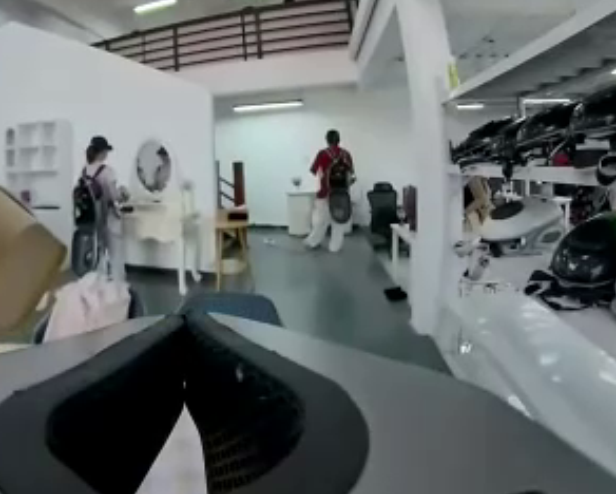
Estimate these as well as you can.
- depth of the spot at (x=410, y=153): 5.50m
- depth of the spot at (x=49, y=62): 2.60m
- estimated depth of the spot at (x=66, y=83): 2.70m
